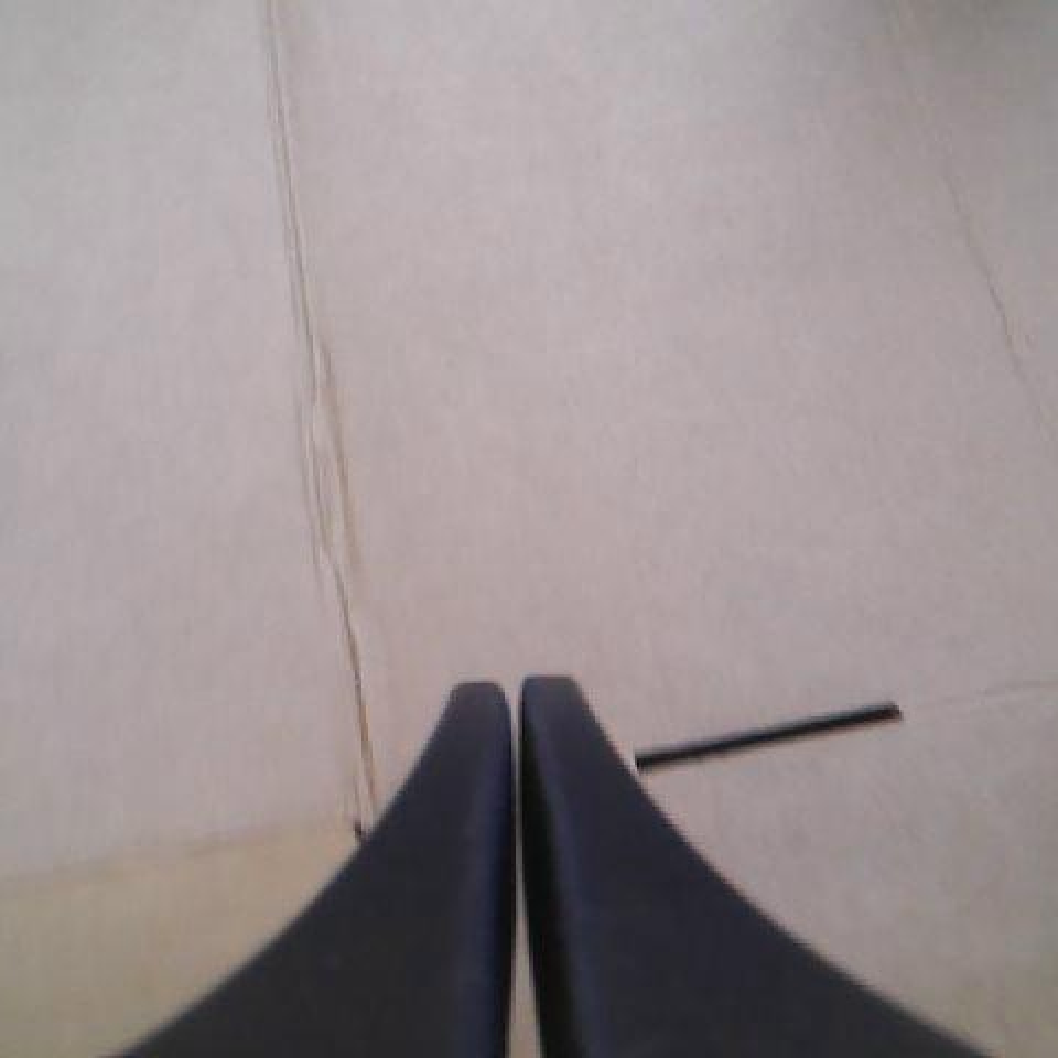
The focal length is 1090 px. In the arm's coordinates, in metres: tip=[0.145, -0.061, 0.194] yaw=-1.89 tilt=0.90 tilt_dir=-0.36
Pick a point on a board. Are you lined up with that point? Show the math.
Board: at (688, 333)
Spot straight below the gripper: (488, 938)
Gap right in the picture ≈ 0.059 m
Gap up in the picture ≈ 0.160 m
Picture right, in the arm's axes = (cos(yaw), sin(yaw)) = (cos(-1.89), sin(-1.89)) = (-0.314, -0.949)
Picture up, in the arm's axes = (-sin(yaw), cos(yaw)) = (0.949, -0.314)
Move = gap right × picture right + gap up × picture up = 0.059 × (-0.314, -0.949) + 0.160 × (0.949, -0.314) = (0.133, -0.106) m
Goal = tip + move = (0.145, -0.061) + (0.133, -0.106) = (0.278, -0.167) m
Length of the move = √(0.133² + (-0.106)²) = 0.170 m
Lined up (within 0.02 m)? 0.170 ≥ 0.02, so no
